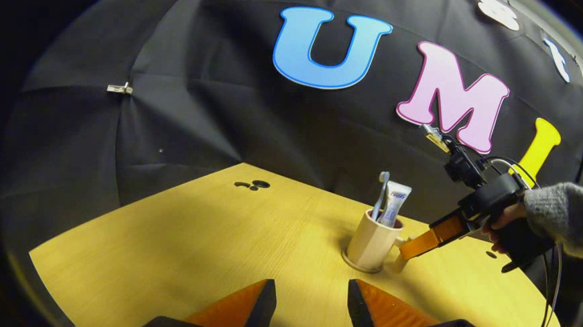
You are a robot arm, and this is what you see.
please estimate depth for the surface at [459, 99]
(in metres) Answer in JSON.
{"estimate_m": 0.471}

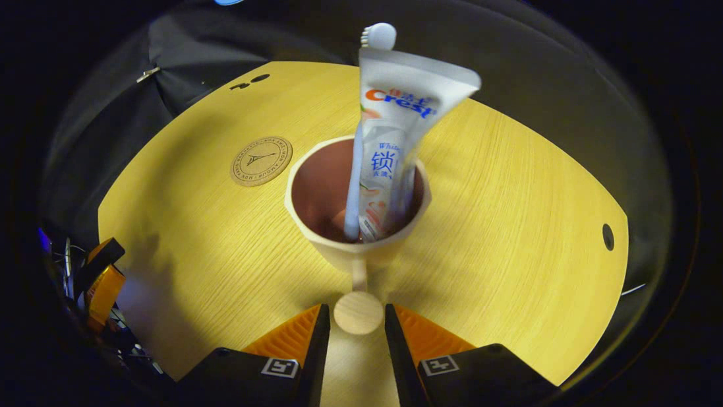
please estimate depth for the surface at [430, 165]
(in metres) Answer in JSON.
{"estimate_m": 0.239}

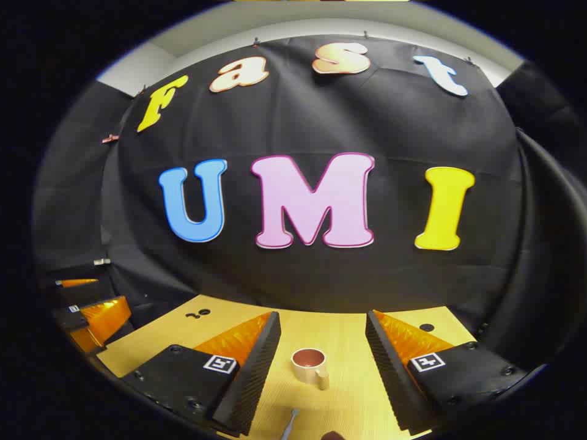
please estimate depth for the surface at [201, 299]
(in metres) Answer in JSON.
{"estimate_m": 0.827}

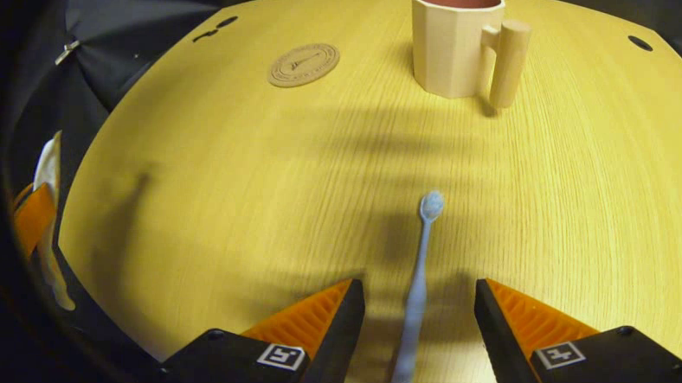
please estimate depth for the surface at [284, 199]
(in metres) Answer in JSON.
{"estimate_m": 0.214}

